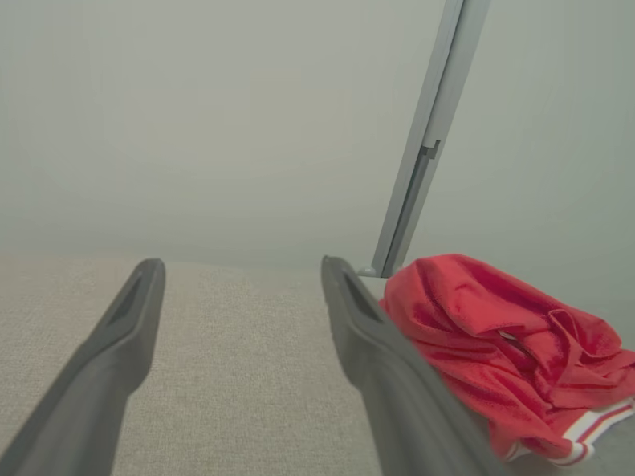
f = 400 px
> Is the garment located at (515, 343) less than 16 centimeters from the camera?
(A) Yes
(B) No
(B) No
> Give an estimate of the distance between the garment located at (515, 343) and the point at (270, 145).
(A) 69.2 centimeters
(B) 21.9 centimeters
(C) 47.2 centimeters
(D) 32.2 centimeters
(C) 47.2 centimeters
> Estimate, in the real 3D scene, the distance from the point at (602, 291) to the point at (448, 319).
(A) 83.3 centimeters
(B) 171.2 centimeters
(A) 83.3 centimeters
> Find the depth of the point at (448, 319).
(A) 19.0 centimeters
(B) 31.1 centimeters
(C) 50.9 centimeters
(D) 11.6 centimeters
(B) 31.1 centimeters
